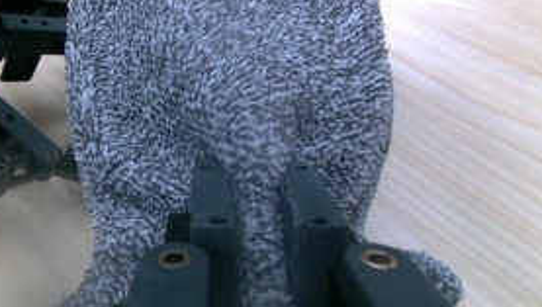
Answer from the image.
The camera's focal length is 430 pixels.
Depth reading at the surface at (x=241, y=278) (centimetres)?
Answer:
approx. 8.7 centimeters
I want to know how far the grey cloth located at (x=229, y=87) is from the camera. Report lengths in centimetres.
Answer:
approx. 10.4 centimeters
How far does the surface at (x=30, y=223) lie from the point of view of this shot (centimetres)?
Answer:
approx. 20.8 centimeters
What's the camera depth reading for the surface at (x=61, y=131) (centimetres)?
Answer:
approx. 24.2 centimeters
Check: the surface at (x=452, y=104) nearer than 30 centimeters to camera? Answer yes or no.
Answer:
yes
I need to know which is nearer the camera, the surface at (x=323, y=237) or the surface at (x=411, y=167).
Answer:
the surface at (x=323, y=237)
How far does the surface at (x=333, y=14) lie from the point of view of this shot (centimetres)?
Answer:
approx. 12.5 centimeters
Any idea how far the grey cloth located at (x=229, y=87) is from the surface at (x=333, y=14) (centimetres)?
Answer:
approx. 4.1 centimeters
